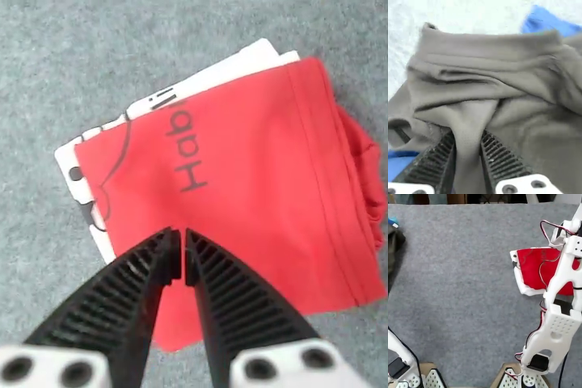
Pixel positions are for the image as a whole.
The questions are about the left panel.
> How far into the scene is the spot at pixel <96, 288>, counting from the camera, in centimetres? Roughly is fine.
~10 cm
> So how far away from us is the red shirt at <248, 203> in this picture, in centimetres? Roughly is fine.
~22 cm
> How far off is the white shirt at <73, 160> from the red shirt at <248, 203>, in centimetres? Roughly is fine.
~12 cm
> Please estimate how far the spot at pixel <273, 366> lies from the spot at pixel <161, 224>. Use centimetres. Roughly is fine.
~15 cm
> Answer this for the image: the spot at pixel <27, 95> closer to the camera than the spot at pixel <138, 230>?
no
